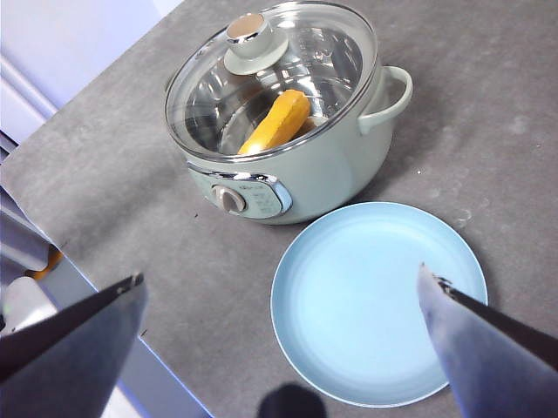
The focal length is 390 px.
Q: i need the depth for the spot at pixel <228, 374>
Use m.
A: Around 0.394 m
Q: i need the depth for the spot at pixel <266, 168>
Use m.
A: Around 0.366 m
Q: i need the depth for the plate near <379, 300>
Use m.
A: Around 0.383 m
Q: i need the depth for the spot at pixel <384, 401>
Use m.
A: Around 0.323 m
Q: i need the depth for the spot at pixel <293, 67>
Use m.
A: Around 0.478 m
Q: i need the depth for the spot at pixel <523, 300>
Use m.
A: Around 0.350 m
